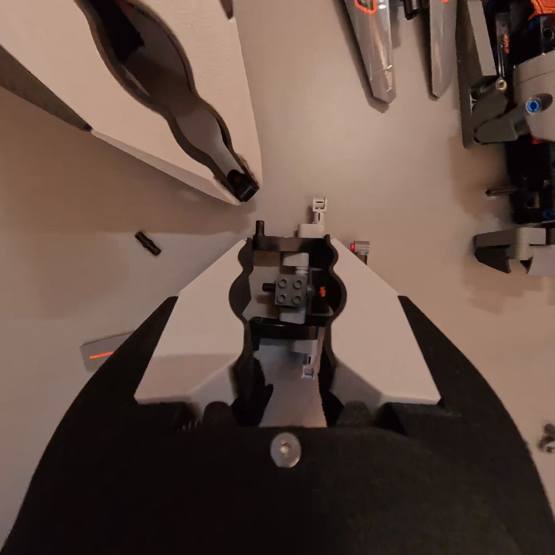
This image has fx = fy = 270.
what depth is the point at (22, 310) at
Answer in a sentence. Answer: That's 16.4 cm.
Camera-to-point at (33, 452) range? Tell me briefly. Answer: Approximately 17.1 cm.
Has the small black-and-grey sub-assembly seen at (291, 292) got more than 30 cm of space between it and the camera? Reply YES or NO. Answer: NO
